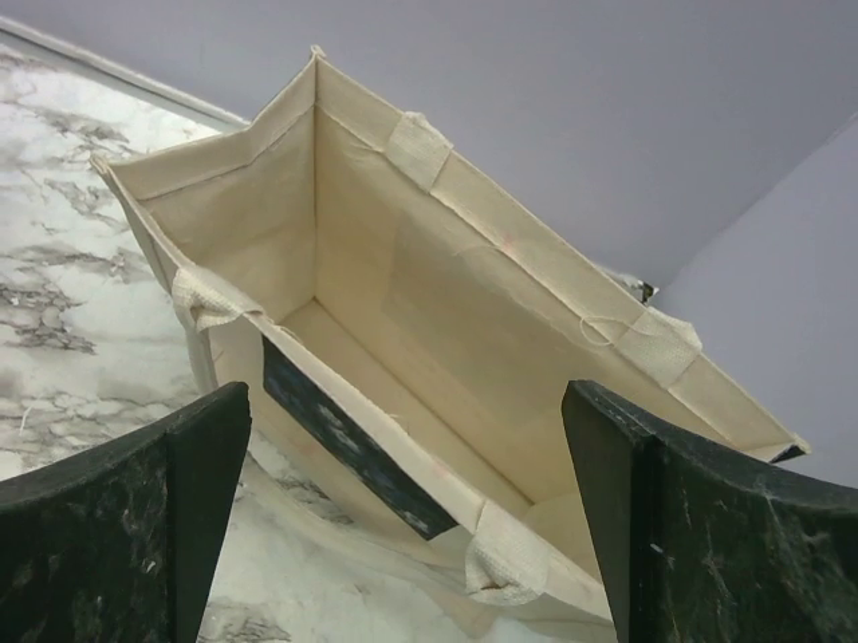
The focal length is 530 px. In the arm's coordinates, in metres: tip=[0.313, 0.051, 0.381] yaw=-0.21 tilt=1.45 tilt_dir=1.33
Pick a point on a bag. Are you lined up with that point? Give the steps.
Bag: pixel (406, 324)
Spot straight below the gripper: (301, 571)
Gap right in the image ≈ 0.059 m
Gap up in the image ≈ 0.181 m
Image right, in the arm's axes = (cos(yaw), sin(yaw)) = (cos(-0.21), sin(-0.21)) = (0.978, -0.208)
Image up, in the arm's axes = (-sin(yaw), cos(yaw)) = (0.208, 0.978)
Move = gap right × image right + gap up × image up = 0.059 × (0.978, -0.208) + 0.181 × (0.208, 0.978) = (0.095, 0.165) m
Target = tip + move = (0.313, 0.051) + (0.095, 0.165) = (0.408, 0.216) m
Length of the move = √(0.095² + 0.165²) = 0.190 m
Lined up (within 0.02 m)? 0.190 ≥ 0.02, so no
